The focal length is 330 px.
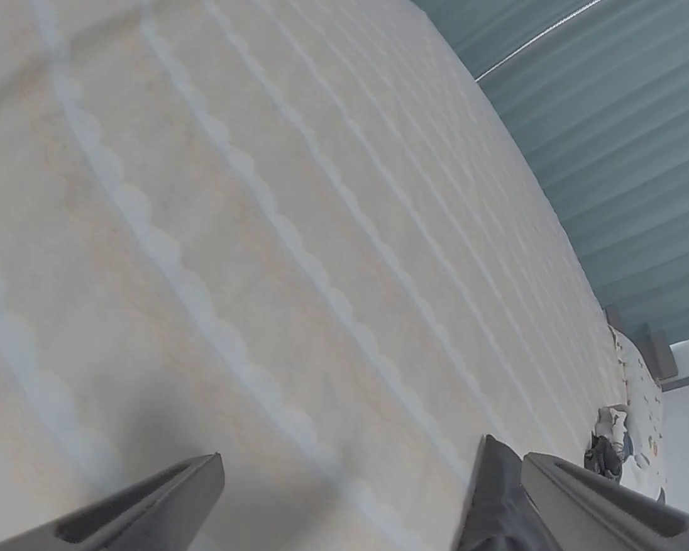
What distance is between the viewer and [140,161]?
0.512 feet

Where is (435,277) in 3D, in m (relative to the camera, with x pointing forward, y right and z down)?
(0.302, 0.086, 0.001)

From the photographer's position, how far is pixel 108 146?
14.6 cm

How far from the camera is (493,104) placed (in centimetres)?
131.8

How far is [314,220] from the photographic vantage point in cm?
22.4

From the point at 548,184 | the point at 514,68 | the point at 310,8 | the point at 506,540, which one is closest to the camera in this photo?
the point at 506,540

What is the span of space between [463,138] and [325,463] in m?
0.586

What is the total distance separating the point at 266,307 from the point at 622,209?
66.62 inches

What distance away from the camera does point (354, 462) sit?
0.552ft

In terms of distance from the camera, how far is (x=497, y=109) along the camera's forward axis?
1323 millimetres

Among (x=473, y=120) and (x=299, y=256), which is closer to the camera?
(x=299, y=256)

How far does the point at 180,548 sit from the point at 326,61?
0.405 m

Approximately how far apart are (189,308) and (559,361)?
569mm

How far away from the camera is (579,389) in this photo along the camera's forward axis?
523 millimetres

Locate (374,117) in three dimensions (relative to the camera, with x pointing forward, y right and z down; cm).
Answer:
(34.6, 3.2, -17.7)

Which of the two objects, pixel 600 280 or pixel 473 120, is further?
pixel 600 280

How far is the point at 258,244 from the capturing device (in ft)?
0.614

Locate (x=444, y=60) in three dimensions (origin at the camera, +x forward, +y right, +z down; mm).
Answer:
(810, 270, -616)

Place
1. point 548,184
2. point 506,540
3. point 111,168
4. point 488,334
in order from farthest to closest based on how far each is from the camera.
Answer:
point 548,184
point 488,334
point 506,540
point 111,168

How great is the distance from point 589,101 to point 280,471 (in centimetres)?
166.0

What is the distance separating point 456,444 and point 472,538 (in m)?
0.074

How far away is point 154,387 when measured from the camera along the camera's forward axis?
12.3 centimetres
